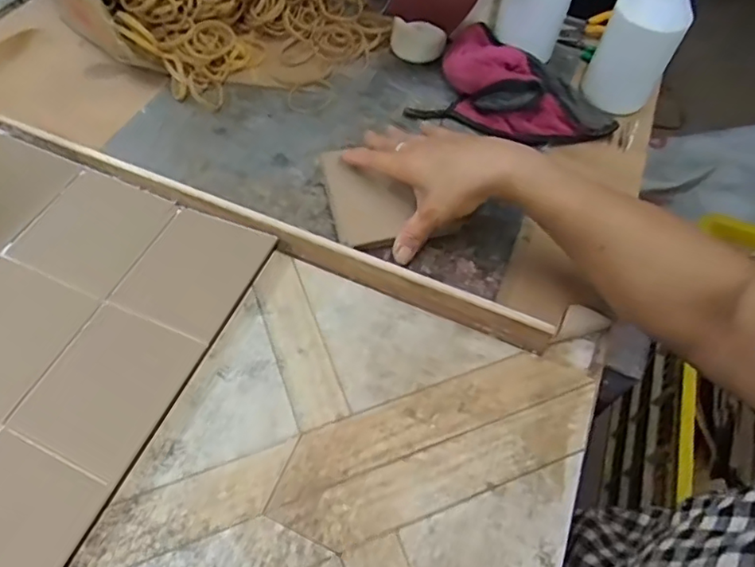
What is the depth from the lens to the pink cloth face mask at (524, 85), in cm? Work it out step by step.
Edge pixels: (452, 39), (605, 138)
Actual size parallel to the image plane ~ 18.6 cm
Apparent size = sqrt((605 - 452)**2 + (138 - 39)**2) = 182 px
Focal length ~ 570 px
Depth = focal length * actual size / apparent size = 570 * 18.6 / 182 = 58.3 cm
